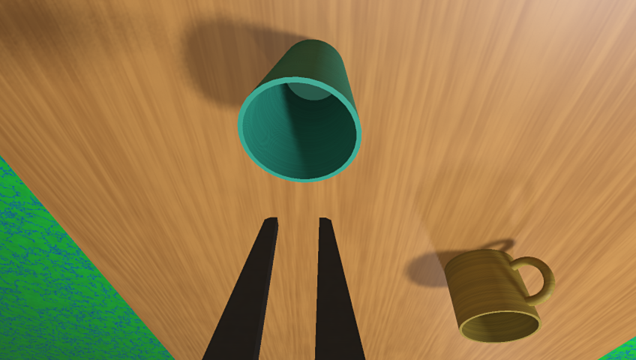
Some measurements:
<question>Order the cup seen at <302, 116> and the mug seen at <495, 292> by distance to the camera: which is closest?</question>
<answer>cup</answer>
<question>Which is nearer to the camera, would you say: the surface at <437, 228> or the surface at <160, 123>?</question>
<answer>surface at <160, 123></answer>
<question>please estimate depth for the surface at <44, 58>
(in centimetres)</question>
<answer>26.6</answer>
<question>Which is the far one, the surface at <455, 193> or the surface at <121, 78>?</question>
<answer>surface at <455, 193></answer>
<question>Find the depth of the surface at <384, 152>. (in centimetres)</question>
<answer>30.4</answer>
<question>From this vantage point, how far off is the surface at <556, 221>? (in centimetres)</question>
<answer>34.8</answer>
